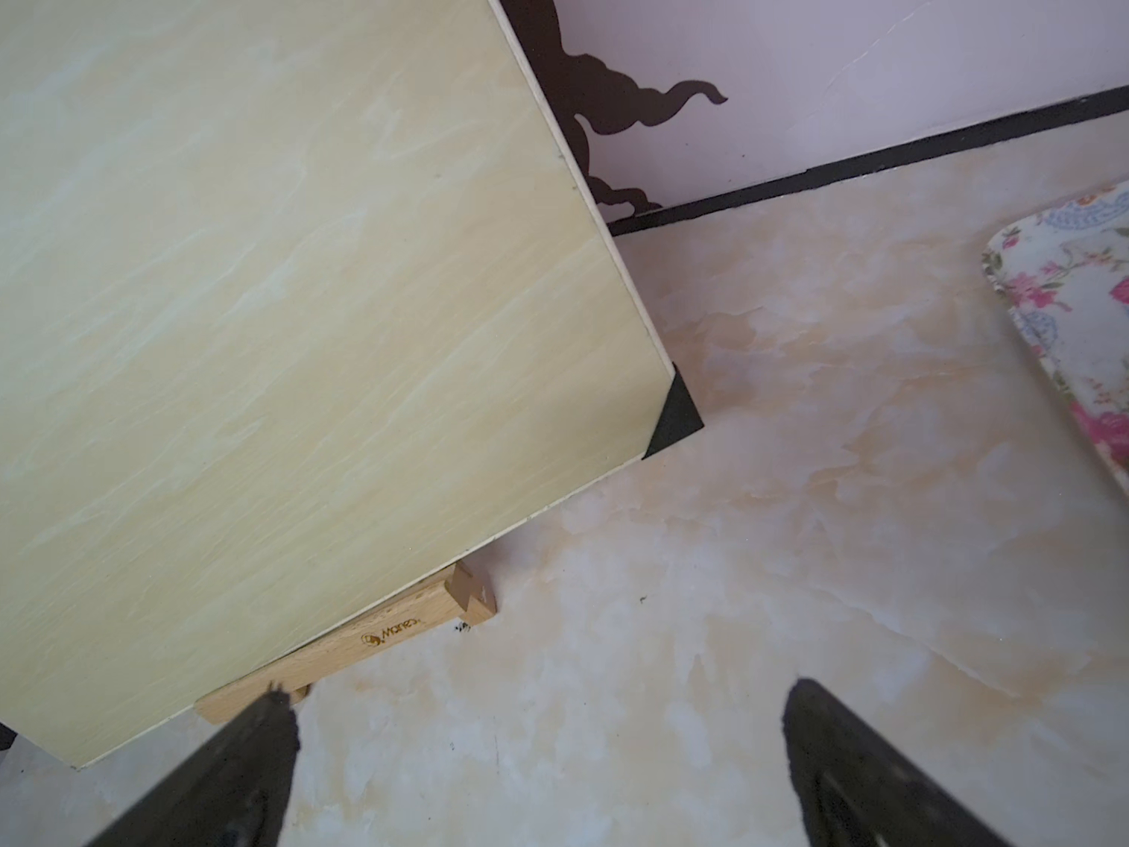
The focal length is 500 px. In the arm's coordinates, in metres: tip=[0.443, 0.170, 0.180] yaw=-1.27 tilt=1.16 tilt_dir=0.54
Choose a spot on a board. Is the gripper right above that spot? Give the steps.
Board: at (247, 330)
Going straight down, the gripper lands at: (730, 777)
Offset right in the image: about -0.127 m
Offset up in the image: about 0.139 m
Image right, in the arm's axes = (cos(yaw), sin(yaw)) = (cos(-1.27), sin(-1.27)) = (0.296, -0.955)
Image up, in the arm's axes = (-sin(yaw), cos(yaw)) = (0.955, 0.296)
Move = offset right * image right + offset up * image up = -0.127 * (0.296, -0.955) + 0.139 * (0.955, 0.296) = (0.095, 0.162) m
Target = tip + move = (0.443, 0.170) + (0.095, 0.162) = (0.538, 0.332) m
Length of the move = sqrt(0.095^2 + 0.162^2) = 0.188 m
Lined up (within 0.02 m)? 0.188 >= 0.02, so no
